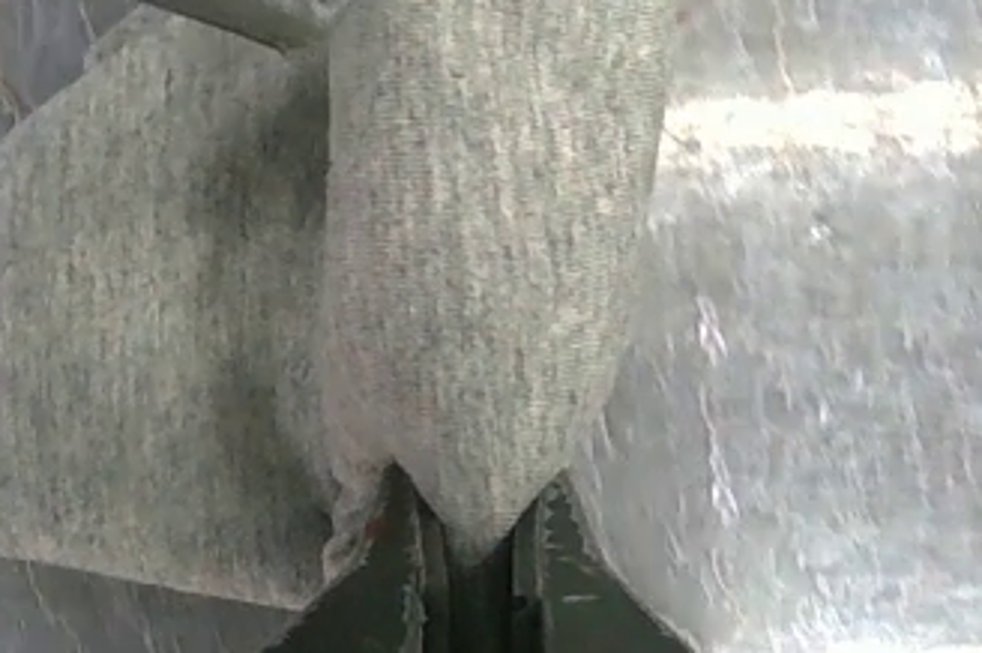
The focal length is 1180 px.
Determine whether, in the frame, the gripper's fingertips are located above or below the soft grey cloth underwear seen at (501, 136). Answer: below
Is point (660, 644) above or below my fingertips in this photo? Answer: below
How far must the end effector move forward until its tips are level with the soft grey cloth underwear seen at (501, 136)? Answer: 13mm
